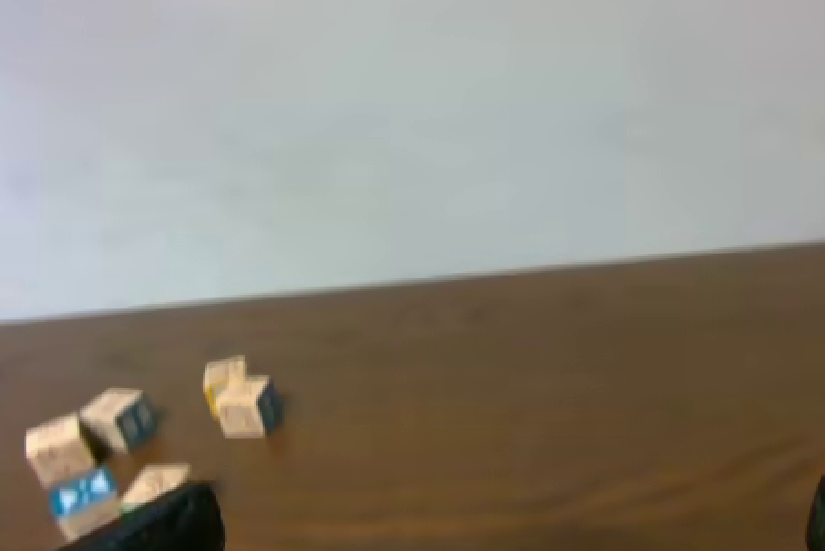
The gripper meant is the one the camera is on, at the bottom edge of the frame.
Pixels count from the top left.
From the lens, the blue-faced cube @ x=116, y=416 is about 15.5 in away.
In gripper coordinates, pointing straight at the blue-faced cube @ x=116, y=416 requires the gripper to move down.
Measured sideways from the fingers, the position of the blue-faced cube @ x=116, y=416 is 10.3 in to the left.
